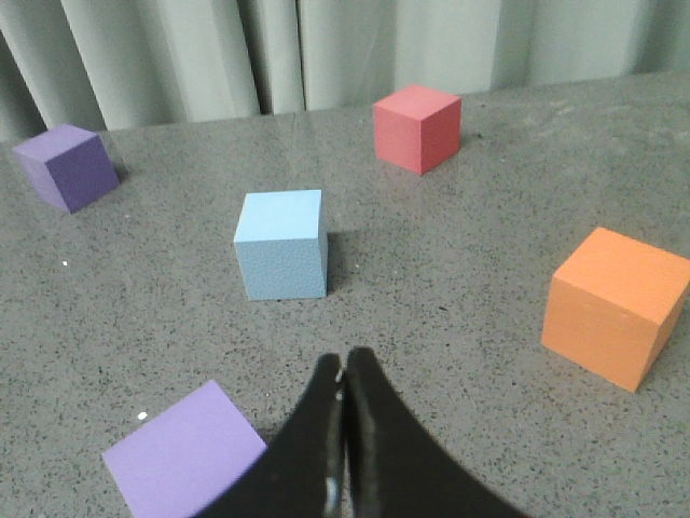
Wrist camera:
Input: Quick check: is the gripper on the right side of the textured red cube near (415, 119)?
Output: No
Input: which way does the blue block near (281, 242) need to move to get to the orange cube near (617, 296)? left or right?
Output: Right
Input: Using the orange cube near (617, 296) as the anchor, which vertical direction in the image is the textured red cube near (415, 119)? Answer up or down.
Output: Up
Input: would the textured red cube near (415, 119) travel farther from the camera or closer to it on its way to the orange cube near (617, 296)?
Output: Closer
